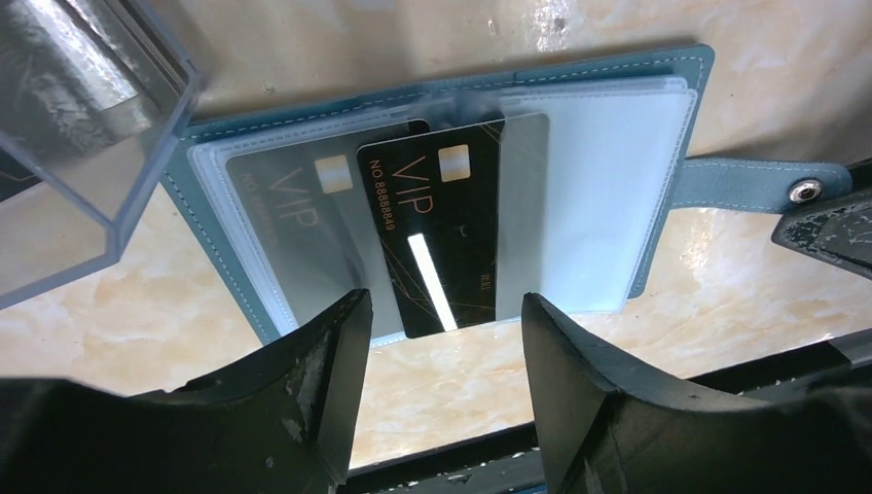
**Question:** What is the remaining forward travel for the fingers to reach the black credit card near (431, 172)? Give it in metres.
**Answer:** 0.018

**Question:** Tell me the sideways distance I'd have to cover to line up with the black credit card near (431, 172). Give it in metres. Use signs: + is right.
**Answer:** -0.003

